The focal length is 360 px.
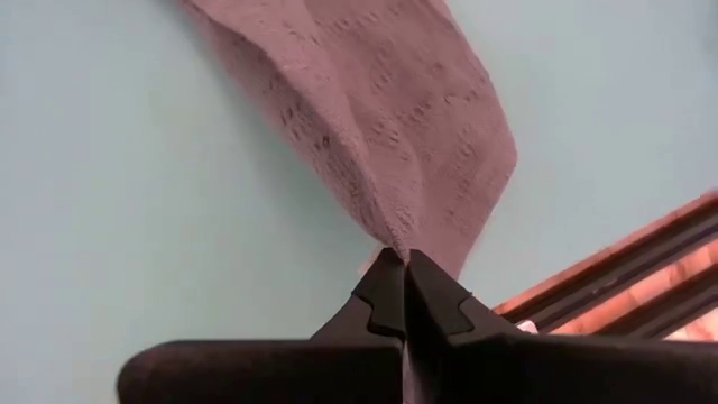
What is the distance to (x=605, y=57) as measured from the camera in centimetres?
29.6

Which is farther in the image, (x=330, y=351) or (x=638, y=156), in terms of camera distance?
(x=638, y=156)

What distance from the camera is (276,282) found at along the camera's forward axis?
25.8cm

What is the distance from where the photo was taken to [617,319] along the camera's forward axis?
29.4 cm

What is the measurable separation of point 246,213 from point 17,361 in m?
0.17

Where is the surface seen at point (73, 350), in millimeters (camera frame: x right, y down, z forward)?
(-191, 98, 239)

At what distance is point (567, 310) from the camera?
28.4 cm

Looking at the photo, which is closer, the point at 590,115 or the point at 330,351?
the point at 330,351

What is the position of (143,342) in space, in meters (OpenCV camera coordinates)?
(-0.148, 0.095, 0.246)

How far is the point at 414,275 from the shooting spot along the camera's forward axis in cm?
8.4

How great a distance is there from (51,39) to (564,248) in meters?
0.40

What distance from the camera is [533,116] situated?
0.942ft

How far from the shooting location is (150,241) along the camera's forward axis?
0.25 m

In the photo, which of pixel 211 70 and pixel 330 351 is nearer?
pixel 330 351

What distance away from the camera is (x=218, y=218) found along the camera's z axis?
0.25 meters

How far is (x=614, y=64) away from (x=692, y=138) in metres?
0.10

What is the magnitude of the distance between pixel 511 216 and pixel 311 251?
15.7cm

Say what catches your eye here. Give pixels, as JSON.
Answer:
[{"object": "towel", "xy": [381, 124]}]
